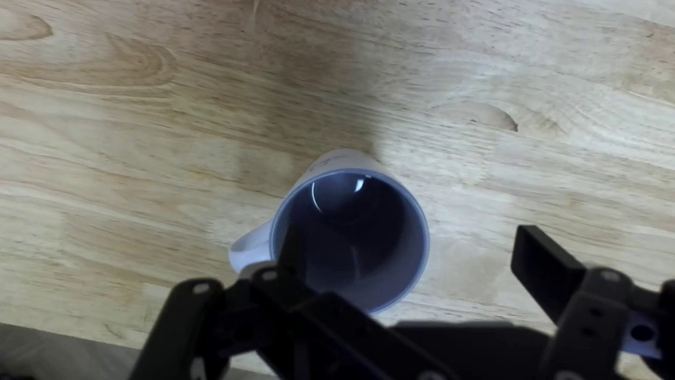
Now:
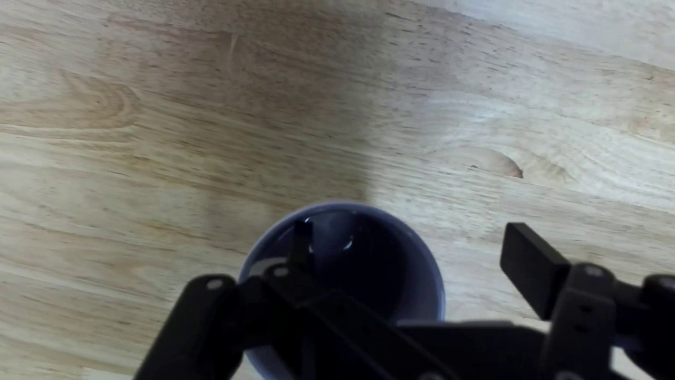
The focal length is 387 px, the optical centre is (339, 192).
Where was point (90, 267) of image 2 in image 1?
[143, 204]
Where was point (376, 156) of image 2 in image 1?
[385, 111]
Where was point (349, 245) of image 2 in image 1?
[358, 189]
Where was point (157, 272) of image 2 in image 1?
[198, 208]
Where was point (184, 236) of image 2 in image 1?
[219, 179]
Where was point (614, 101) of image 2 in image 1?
[611, 58]
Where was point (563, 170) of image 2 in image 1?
[555, 124]
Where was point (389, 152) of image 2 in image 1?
[396, 107]
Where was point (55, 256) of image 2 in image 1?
[115, 194]
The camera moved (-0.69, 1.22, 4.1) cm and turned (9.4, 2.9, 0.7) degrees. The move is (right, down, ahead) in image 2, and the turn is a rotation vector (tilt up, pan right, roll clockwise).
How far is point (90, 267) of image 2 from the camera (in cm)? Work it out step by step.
In image 1: (143, 204)
Lens distortion: small
Corrected for the turn = (143, 204) rotated by (-9.4, -2.9, -0.7) degrees = (114, 272)
Parallax in x = 114 − 90 = 24 px
Pixels from centre = 114 − 339 = -225 px
Depth = (focal length × move right − pixels from centre × move ahead) ÷ parallax = (387 × (-0.69) − (-225) × 4.1) ÷ 24 = (-267.03 − (-922.5)) ÷ 24 = 655.47 ÷ 24 = 27.3 cm
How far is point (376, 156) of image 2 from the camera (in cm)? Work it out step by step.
In image 1: (385, 111)
Lens distortion: small
Corrected for the turn = (385, 111) rotated by (-9.4, -2.9, -0.7) degrees = (364, 175)
Parallax in y = 175 − 156 = 19 px
Pixels from centre = 175 − 192 = -17 px
Depth = (focal length × move down − pixels from centre × move ahead) ÷ parallax = (387 × 1.22 − (-17) × 4.1) ÷ 19 = (472.14 − (-69.7)) ÷ 19 = 541.84 ÷ 19 = 28.5 cm
